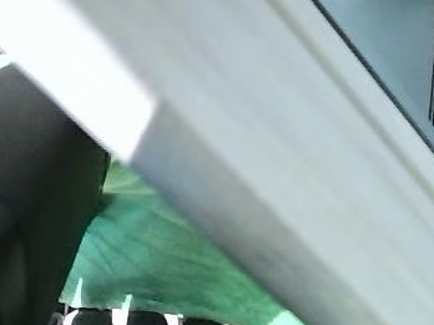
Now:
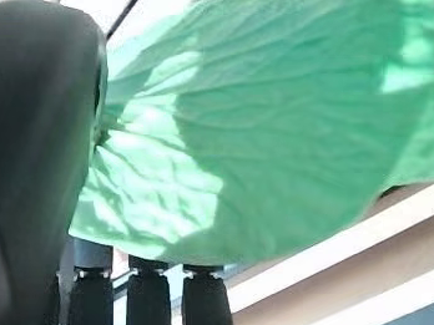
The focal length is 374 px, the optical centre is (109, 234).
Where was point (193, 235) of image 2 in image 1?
out of view
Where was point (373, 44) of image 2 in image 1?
out of view
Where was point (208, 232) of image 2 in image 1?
out of view
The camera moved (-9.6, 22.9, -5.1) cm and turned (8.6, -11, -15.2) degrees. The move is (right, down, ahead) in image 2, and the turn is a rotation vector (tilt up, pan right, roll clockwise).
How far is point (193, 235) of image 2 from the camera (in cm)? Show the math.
In image 1: out of view, so can't triangulate
Estimated depth ≈ 12.2 cm
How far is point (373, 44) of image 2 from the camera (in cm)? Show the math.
In image 1: out of view, so can't triangulate
Estimated depth ≈ 11.4 cm
